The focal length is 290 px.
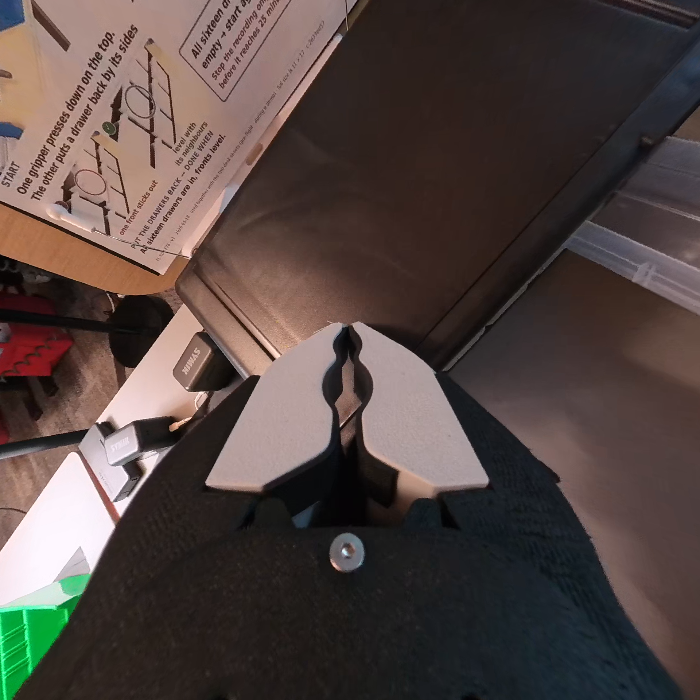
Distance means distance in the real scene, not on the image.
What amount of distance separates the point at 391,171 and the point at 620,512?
0.354 m

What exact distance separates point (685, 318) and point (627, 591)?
252mm

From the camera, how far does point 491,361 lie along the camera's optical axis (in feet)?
1.044

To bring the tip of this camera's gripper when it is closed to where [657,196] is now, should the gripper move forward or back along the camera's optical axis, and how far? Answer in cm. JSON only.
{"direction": "forward", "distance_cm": 2.7}

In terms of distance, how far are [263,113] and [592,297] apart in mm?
341

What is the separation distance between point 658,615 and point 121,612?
41.9 cm

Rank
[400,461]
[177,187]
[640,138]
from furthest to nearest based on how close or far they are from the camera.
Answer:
[177,187] > [640,138] > [400,461]

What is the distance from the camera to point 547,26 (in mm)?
126

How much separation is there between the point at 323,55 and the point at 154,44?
0.380ft

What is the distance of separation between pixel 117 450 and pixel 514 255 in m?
0.529

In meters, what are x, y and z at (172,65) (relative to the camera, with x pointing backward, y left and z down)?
(-0.187, 0.113, -0.182)

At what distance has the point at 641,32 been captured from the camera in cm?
11.4

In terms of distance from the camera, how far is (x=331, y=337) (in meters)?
0.114

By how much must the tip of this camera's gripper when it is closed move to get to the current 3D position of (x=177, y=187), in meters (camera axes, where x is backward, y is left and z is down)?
(-0.088, 0.135, -0.118)

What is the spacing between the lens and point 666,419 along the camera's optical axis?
0.871 ft

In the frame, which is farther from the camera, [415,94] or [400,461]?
[415,94]

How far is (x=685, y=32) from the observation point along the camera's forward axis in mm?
110

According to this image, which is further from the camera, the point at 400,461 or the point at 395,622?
the point at 400,461

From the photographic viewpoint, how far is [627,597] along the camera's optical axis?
265 mm

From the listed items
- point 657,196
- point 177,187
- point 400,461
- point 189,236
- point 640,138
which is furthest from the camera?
point 189,236

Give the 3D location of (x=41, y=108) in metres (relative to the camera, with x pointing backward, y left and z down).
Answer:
(-0.170, 0.178, -0.140)

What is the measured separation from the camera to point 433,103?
5.54 inches

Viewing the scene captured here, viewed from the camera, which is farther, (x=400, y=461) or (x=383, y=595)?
(x=400, y=461)

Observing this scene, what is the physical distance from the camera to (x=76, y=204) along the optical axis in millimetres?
206

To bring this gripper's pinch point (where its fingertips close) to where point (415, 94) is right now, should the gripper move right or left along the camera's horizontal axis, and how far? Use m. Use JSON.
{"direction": "right", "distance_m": 0.033}

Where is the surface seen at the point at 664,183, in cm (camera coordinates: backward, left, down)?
(-16.6, -17.7, -9.4)

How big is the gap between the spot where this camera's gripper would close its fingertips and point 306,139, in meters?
0.112
